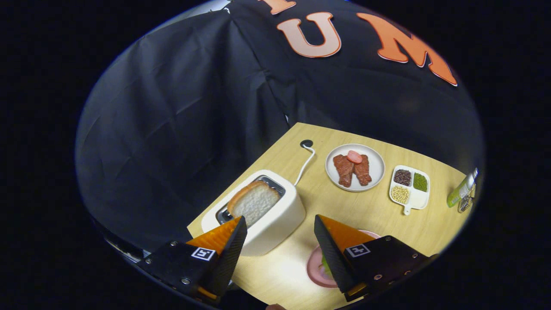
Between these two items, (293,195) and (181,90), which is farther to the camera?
(181,90)

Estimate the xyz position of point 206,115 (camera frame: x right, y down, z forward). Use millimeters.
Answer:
(-451, -319, 744)

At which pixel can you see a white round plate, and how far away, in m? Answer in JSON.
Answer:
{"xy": [374, 172], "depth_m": 0.394}

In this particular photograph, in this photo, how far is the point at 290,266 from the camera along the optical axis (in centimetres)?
26.9

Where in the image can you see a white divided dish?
[419, 198]

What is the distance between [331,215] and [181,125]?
2.878 feet

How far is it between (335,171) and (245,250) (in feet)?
1.263

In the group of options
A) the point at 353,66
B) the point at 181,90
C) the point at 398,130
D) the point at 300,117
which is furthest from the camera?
the point at 300,117

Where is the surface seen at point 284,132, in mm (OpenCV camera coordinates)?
(38, -253, 1087)

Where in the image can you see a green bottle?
(461, 189)

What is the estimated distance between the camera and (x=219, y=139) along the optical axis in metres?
0.865

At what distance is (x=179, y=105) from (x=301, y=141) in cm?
72.4

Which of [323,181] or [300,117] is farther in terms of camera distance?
[300,117]

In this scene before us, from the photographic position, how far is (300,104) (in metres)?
0.925

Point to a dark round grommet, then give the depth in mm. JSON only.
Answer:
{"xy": [306, 143], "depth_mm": 610}

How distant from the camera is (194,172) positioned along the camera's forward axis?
77.9 centimetres

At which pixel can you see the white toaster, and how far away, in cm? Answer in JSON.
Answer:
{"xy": [275, 219], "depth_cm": 22.9}

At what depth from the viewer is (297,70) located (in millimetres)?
688

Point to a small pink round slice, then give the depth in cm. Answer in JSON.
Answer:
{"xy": [354, 156], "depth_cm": 43.3}

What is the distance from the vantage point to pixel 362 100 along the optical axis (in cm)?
52.7

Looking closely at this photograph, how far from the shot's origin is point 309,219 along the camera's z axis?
0.367 meters

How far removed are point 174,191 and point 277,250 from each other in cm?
75.8

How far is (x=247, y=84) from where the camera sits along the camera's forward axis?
0.818 metres
